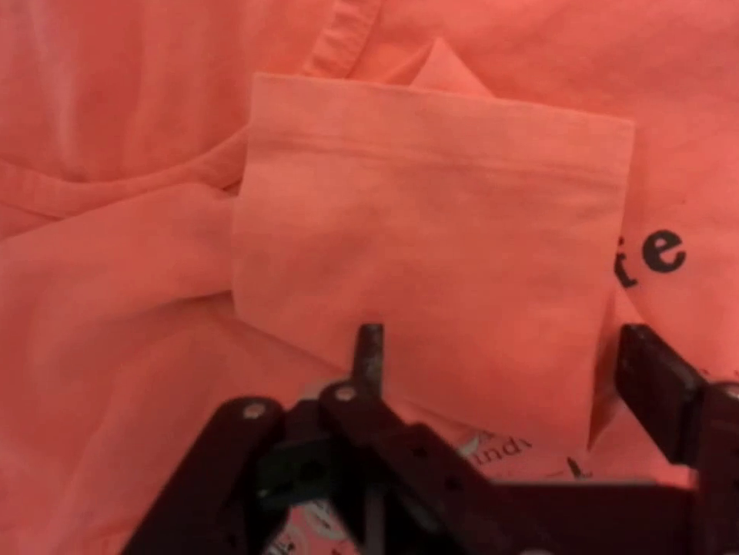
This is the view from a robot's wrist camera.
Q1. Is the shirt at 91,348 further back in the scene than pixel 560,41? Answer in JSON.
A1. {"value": true}

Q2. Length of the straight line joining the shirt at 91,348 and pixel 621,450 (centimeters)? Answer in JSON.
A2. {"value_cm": 18.1}

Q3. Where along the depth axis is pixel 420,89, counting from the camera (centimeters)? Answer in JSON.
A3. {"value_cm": 14.9}

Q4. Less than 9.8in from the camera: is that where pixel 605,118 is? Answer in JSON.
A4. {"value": true}

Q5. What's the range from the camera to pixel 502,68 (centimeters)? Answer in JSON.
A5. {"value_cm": 15.2}

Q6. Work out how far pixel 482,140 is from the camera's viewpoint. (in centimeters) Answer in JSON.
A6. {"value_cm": 15.1}

